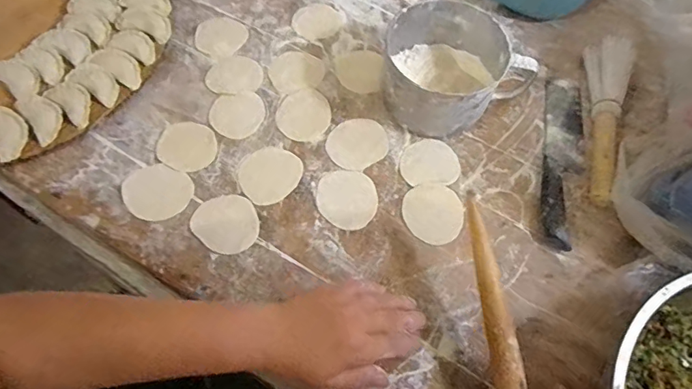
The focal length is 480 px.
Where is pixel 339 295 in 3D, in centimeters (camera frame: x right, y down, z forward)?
(-0.5, 8.9, 42.3)

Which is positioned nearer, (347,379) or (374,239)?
(347,379)

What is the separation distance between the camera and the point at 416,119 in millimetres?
569

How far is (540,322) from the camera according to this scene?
1.656ft

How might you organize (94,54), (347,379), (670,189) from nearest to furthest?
(347,379)
(670,189)
(94,54)

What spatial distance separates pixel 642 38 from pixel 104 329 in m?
0.769

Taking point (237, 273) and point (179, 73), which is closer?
point (237, 273)

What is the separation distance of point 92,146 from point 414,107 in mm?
379

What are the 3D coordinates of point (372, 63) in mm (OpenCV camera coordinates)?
(36, -177, 647)

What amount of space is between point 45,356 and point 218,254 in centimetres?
19.8

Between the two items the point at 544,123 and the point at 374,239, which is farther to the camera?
the point at 544,123

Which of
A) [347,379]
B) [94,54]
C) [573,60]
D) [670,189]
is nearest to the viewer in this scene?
[347,379]

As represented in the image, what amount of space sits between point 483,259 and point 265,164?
272mm

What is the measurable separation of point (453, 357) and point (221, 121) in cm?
38.4

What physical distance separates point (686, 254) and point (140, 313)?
51.9 cm

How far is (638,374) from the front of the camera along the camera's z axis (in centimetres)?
46.9

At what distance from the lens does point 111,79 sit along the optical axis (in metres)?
0.582

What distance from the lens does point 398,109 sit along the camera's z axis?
572 mm

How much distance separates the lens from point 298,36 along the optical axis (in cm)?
66.3

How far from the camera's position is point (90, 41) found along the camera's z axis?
0.595 metres

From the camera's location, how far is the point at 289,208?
1.801 feet

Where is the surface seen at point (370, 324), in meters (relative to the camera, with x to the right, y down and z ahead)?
(0.021, 0.114, 0.419)

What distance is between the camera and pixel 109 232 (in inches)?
20.45
